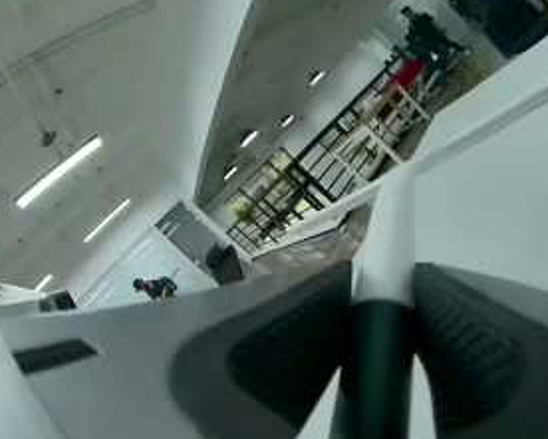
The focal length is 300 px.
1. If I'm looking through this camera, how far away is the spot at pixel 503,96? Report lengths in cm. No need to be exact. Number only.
52
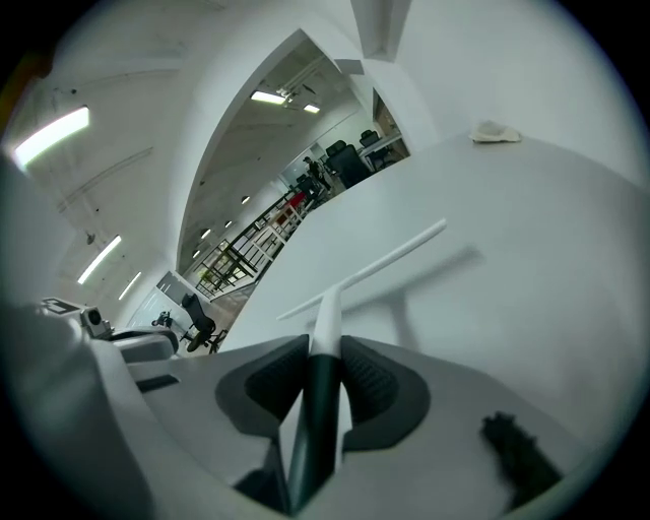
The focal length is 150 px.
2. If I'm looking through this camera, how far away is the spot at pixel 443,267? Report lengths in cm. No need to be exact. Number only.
15
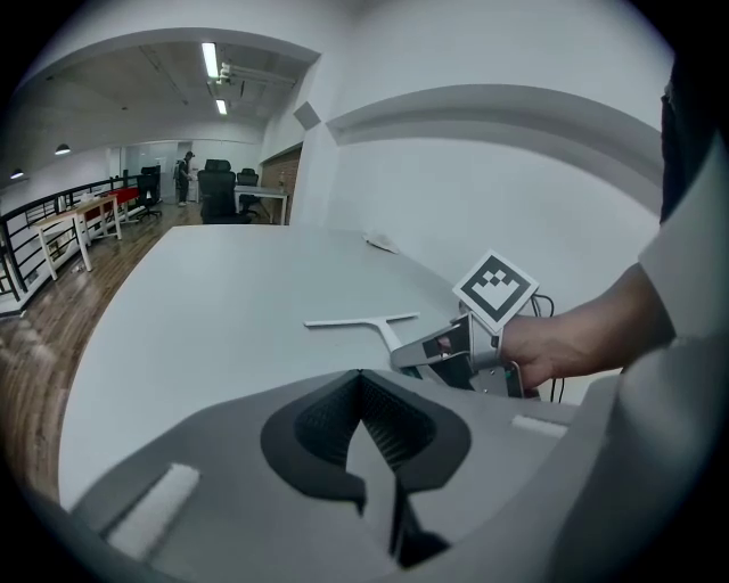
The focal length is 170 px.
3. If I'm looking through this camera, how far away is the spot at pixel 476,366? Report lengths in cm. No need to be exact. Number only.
13
